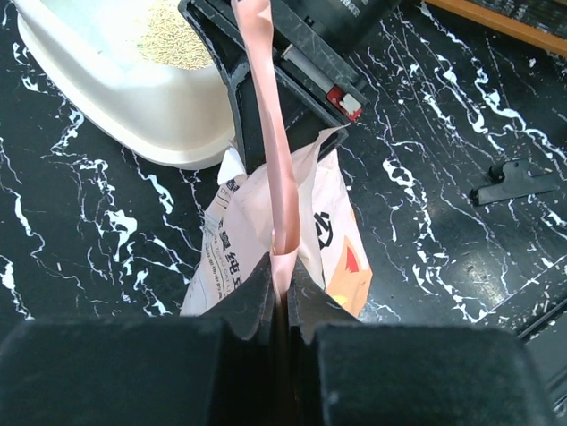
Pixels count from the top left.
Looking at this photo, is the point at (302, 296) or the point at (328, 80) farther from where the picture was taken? point at (328, 80)
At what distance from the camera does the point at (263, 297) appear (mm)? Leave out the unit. 93
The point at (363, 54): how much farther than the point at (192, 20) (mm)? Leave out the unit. 297
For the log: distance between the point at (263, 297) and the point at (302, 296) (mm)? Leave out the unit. 11
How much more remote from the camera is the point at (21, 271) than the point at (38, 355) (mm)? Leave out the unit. 332
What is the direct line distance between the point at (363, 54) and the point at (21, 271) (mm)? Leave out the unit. 476
